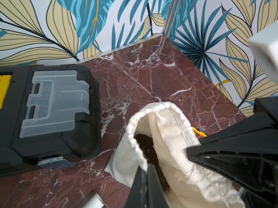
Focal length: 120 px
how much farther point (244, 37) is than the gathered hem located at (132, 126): 13.5 in
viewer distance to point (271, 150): 3.2 in
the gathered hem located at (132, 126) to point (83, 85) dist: 7.9 in
